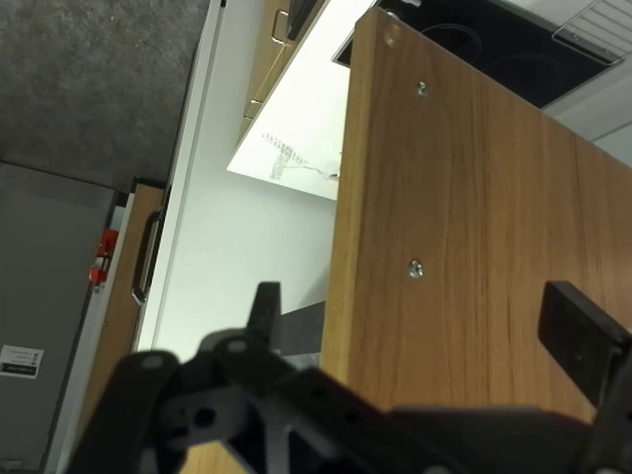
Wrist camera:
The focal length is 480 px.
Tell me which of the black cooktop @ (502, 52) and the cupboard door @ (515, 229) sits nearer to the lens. cupboard door
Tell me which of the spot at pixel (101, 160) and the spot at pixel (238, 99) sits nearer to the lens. spot at pixel (238, 99)
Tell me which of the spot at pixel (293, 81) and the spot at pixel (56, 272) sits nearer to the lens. spot at pixel (293, 81)
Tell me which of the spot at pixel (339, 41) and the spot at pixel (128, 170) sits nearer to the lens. spot at pixel (339, 41)
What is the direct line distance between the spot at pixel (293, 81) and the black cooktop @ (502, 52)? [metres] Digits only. 0.47
